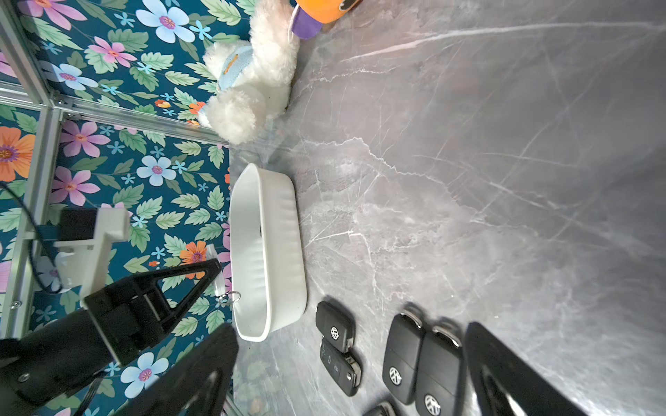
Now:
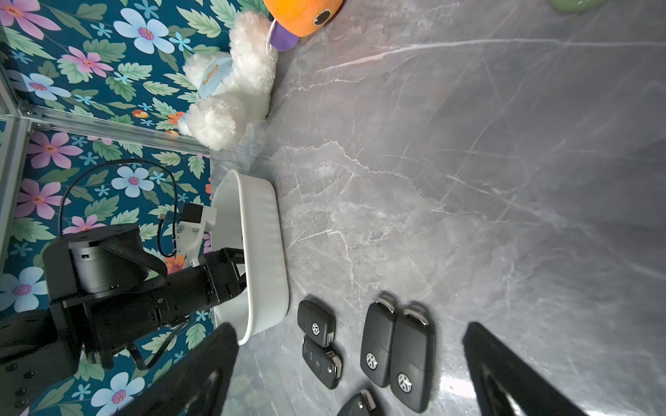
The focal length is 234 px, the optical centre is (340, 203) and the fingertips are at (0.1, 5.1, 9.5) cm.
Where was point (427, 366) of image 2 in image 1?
[459, 391]
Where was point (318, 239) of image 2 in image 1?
[339, 239]
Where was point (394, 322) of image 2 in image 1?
[422, 339]
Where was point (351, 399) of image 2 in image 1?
[372, 411]
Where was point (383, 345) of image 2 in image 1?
[409, 361]
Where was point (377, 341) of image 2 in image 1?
[402, 356]
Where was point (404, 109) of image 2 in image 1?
[440, 105]
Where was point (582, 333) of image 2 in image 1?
[660, 383]
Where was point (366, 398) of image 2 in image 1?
[387, 411]
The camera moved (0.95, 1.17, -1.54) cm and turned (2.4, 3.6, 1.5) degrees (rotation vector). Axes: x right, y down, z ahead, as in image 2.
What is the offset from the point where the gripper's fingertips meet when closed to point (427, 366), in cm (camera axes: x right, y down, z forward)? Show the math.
Same point in image 1: (459, 391)
Lens distortion: small
With the camera's turn undone = (459, 391) rotated by (-2.4, -3.6, -1.5) degrees = (450, 399)
Disparity in y = 399 − 366 = 33 px
Pixels from centre = 399 − 203 = 196 px
Depth = (focal length × move down − pixels from centre × move ahead) ÷ disparity = (234 × 1.17 − 196 × (-1.54)) ÷ 33 = (273.78 − (-301.84)) ÷ 33 = 575.62 ÷ 33 = 17.4 cm
Right of the camera ≈ 6.5 cm
Down from the camera ≈ 11.3 cm
Offset = (right, down, depth) − fingertips = (6.5, 11.3, 17.4) − (0.1, 5.1, 9.5) = (6.4, 6.2, 7.9) cm
Between the fingers? no
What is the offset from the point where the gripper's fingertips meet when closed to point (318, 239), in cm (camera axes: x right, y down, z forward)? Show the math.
Same point in image 1: (339, 239)
Lens distortion: small, but non-square pixels can throw off triangulation
Depth ≈ 30.4 cm
Right of the camera ≈ -2.8 cm
Down from the camera ≈ 4.3 cm
Offset = (right, down, depth) − fingertips = (-2.8, 4.3, 30.4) − (0.1, 5.1, 9.5) = (-2.9, -0.8, 20.9) cm
Between the fingers? no
